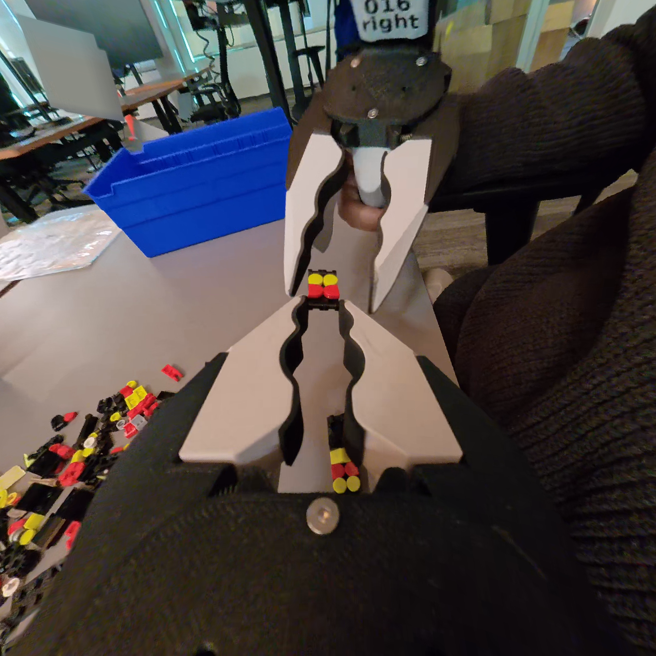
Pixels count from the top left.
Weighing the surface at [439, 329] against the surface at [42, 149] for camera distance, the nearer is the surface at [439, 329].
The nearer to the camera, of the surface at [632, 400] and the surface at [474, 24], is the surface at [632, 400].
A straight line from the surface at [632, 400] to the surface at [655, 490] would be 1 inch long.
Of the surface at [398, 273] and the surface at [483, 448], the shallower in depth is the surface at [483, 448].
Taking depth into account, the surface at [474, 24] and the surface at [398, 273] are 184 inches apart.
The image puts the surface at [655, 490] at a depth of 3 inches.
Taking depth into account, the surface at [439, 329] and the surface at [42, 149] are 104 inches apart.
